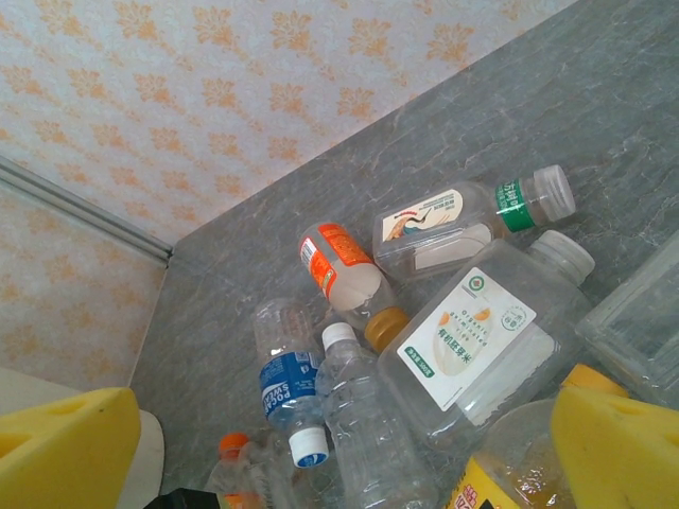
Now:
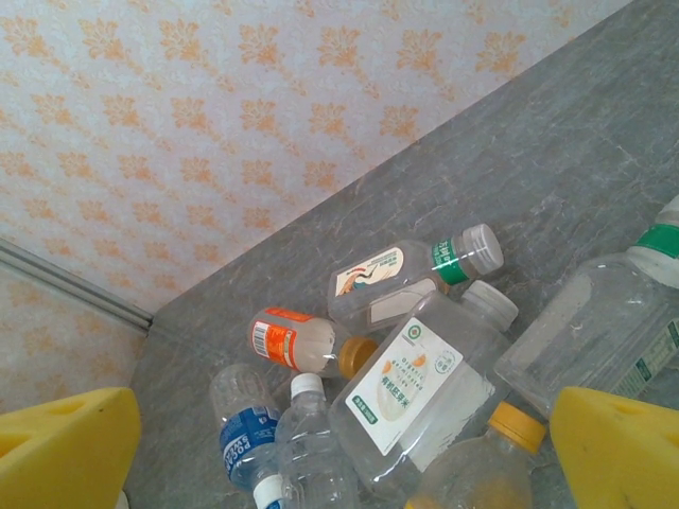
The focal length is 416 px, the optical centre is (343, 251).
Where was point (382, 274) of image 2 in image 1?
[438, 218]
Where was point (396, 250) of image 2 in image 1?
[453, 193]
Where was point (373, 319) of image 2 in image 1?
[419, 266]
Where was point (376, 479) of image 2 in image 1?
[434, 434]
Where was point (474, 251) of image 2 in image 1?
[547, 196]
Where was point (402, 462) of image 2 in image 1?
[463, 418]
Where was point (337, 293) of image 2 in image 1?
[385, 238]
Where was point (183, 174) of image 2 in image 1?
[205, 97]
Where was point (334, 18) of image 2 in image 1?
out of view
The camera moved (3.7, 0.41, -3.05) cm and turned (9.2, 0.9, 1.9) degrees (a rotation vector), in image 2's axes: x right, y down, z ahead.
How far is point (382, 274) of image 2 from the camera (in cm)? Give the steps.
Same point in image 1: (438, 218)
Lens distortion: small
With the camera's turn undone = (438, 218) rotated by (-9.2, -0.9, -1.9) degrees = (431, 282)
Shift in x = 431 − 382 = 49 px
Pixels from centre = 431 − 343 = 88 px
Depth = (focal length × move right − pixels from centre × move ahead) ÷ shift = (416 × 3.7 − 88 × (-3.05)) ÷ 49 = (1539.2 − (-268.4)) ÷ 49 = 1807.6 ÷ 49 = 36.9 cm
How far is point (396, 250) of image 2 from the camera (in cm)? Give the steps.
Same point in image 1: (453, 193)
Lens distortion: small
With the camera's turn undone = (453, 193) rotated by (-9.2, -0.9, -1.9) degrees = (444, 257)
Shift in x = 444 − 396 = 48 px
Pixels from centre = 444 − 343 = 101 px
Depth = (focal length × move right − pixels from centre × move ahead) ÷ shift = (416 × 3.7 − 101 × (-3.05)) ÷ 48 = (1539.2 − (-308.05)) ÷ 48 = 1847.25 ÷ 48 = 38.5 cm
